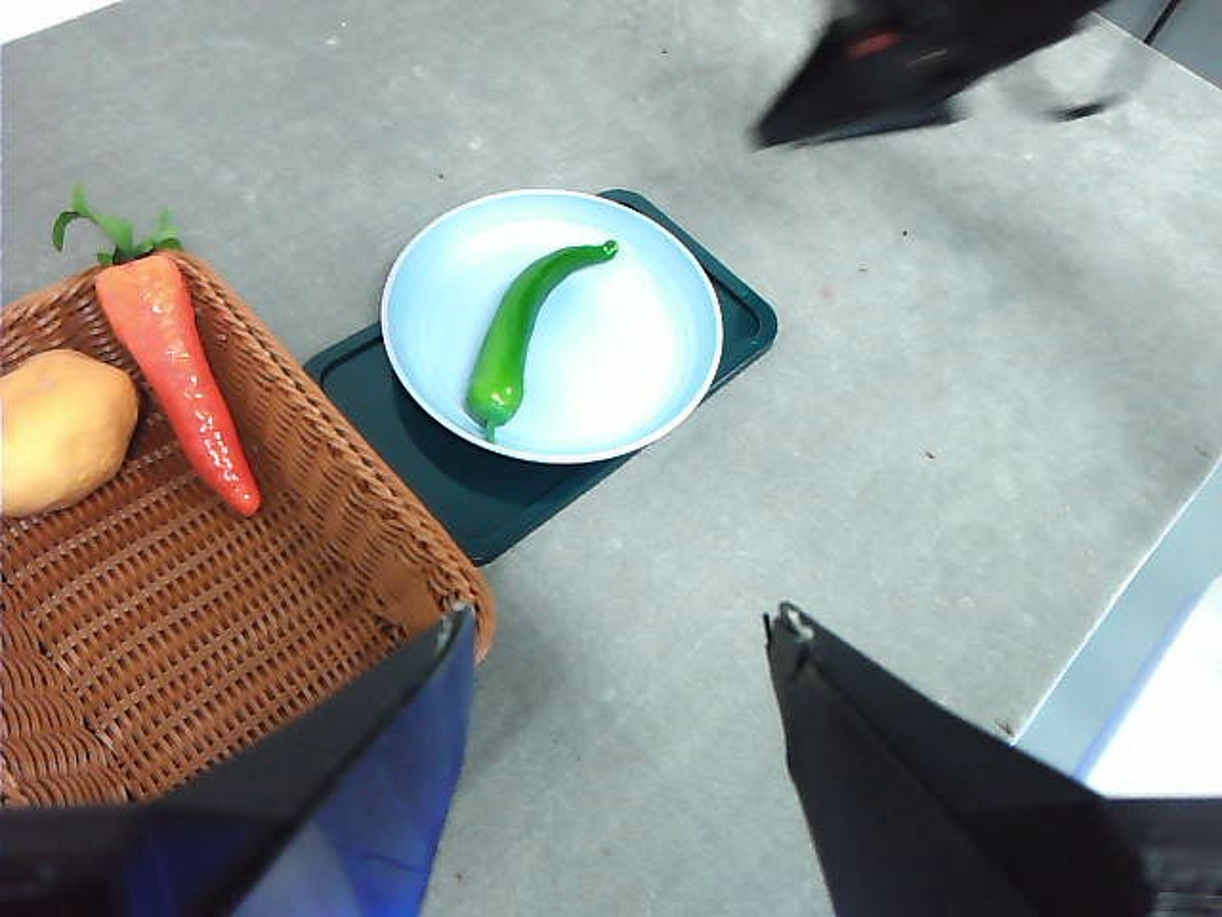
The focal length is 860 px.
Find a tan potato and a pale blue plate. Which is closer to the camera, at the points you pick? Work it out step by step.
Tan potato: pixel (60, 432), depth ≈ 40.0 cm
Pale blue plate: pixel (631, 363), depth ≈ 53.8 cm
Compare the depths: 40.0 < 53.8
Answer: tan potato
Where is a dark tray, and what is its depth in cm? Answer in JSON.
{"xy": [438, 470], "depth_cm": 48.4}
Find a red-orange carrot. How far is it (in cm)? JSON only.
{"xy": [182, 375], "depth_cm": 43.2}
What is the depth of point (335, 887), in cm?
8.3
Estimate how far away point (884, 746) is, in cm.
8.9
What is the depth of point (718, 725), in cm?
43.2
